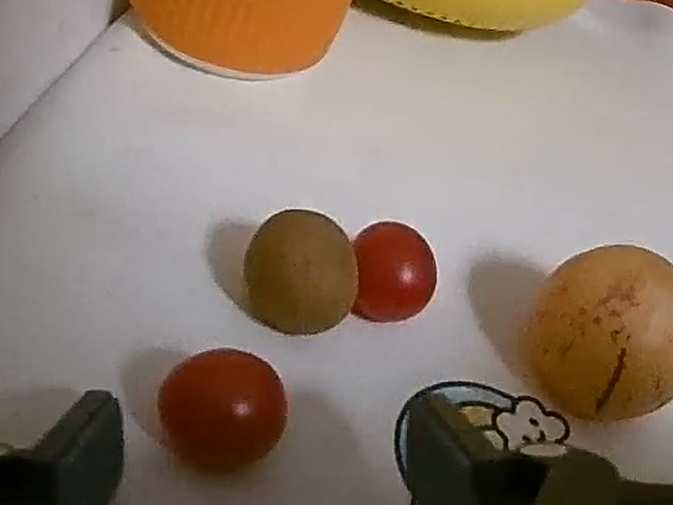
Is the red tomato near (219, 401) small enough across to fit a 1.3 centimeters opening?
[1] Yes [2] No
[2] No
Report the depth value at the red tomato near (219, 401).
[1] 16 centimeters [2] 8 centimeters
[1] 16 centimeters
